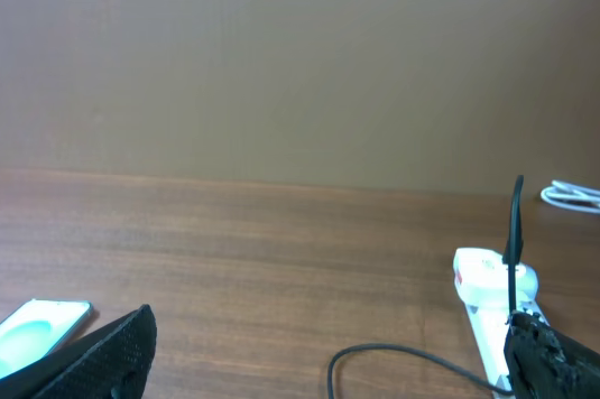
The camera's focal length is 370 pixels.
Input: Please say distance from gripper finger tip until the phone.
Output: Approximately 35.7 cm.
